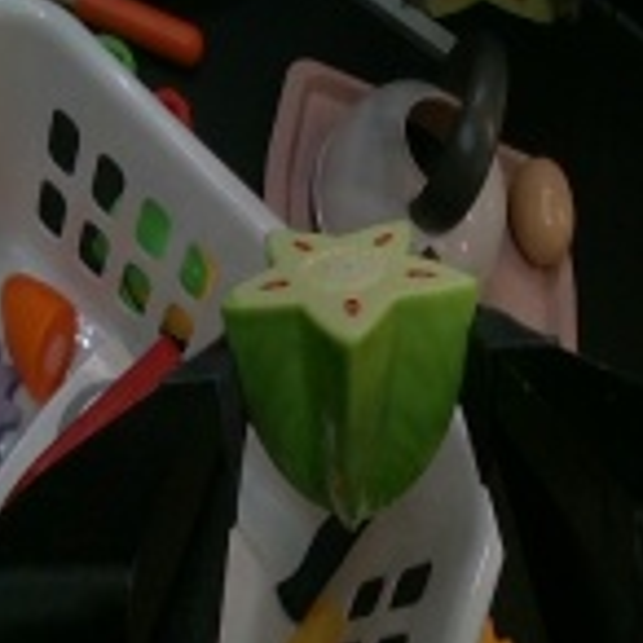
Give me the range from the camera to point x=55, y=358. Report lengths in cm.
Point x=55, y=358 sits about 32.7cm away.
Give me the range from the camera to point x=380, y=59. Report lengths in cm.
Point x=380, y=59 sits about 49.3cm away.
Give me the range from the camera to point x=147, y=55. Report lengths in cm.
Point x=147, y=55 sits about 43.1cm away.
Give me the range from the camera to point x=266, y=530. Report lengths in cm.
Point x=266, y=530 sits about 35.2cm away.
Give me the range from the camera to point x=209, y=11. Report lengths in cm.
Point x=209, y=11 sits about 45.6cm away.
